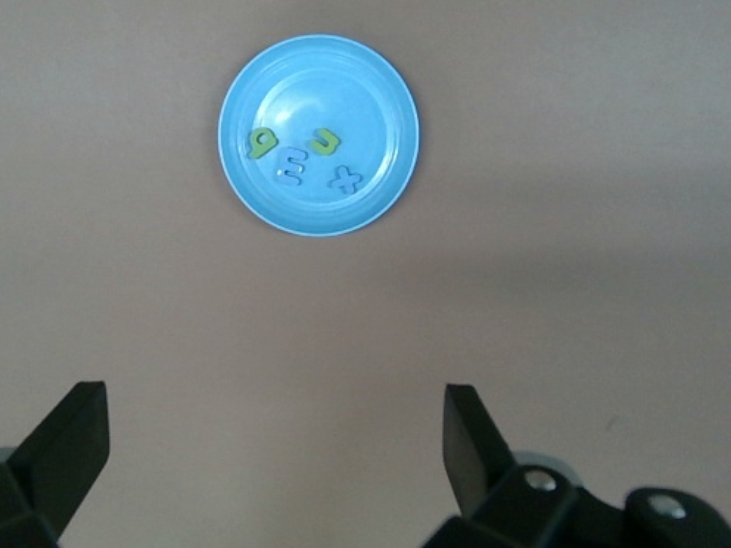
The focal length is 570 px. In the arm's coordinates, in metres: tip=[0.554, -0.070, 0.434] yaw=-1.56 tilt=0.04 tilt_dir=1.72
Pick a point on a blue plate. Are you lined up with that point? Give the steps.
Blue plate: pixel (317, 124)
Where the gripper would land: (316, 223)
Gap right in the image ≈ 0.003 m
Gap up in the image ≈ 0.100 m
Image right, in the arm's axes = (cos(yaw), sin(yaw)) = (cos(-1.56), sin(-1.56)) = (0.011, -1.000)
Image up, in the arm's axes = (-sin(yaw), cos(yaw)) = (1.000, 0.011)
Move = gap right × image right + gap up × image up = 0.003 × (0.011, -1.000) + 0.100 × (1.000, 0.011) = (0.100, -0.002) m
Target = tip + move = (0.554, -0.070) + (0.100, -0.002) = (0.654, -0.072) m
Length of the move = √(0.100² + (-0.002)²) = 0.100 m
Lined up (within 0.02 m)? 0.100 ≥ 0.02, so no
